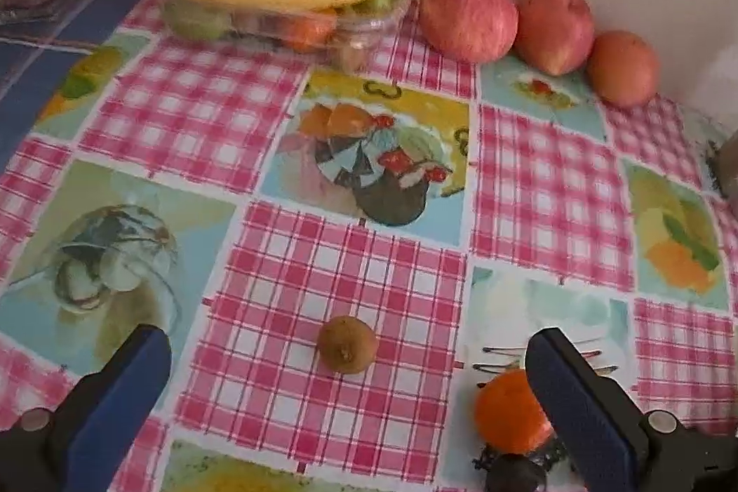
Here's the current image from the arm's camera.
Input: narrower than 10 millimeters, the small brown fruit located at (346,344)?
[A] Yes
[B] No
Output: B
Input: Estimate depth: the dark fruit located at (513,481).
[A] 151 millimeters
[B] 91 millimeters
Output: A
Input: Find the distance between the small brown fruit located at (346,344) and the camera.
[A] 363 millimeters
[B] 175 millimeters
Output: B
